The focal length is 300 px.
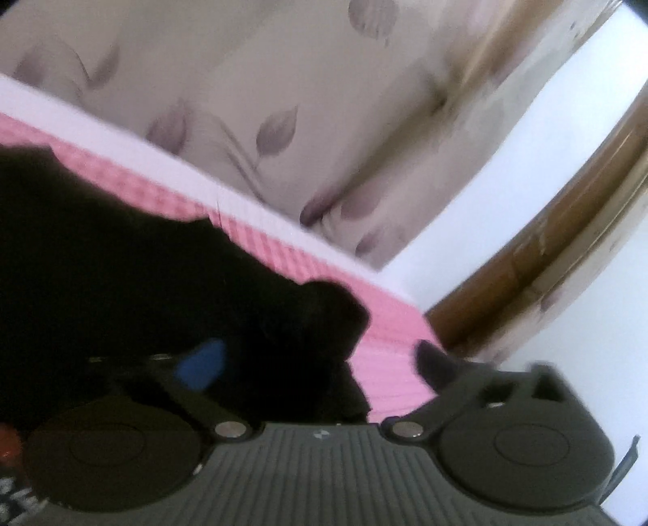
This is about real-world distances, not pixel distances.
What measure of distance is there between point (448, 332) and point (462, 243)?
60.2 cm

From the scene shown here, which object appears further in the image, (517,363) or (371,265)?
(517,363)

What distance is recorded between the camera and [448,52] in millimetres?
371

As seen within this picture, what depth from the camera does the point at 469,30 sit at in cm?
34.2

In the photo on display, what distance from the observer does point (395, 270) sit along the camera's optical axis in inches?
29.44

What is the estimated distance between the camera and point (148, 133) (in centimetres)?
33.4

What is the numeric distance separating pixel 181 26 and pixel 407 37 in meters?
0.315

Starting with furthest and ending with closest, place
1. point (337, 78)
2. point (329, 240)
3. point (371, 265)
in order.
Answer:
point (371, 265)
point (329, 240)
point (337, 78)

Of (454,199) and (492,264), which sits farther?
(492,264)

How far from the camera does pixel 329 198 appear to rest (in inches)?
20.95

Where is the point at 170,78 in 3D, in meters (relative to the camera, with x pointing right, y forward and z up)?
(-0.192, 0.290, 0.236)

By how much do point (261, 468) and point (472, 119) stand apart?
0.598 metres

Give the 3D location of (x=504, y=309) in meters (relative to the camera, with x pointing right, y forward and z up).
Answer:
(0.818, 1.179, -0.197)

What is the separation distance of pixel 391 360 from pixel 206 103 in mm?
472

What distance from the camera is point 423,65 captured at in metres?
0.383

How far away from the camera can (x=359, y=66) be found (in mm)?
366

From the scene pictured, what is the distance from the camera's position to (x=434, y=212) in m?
0.624
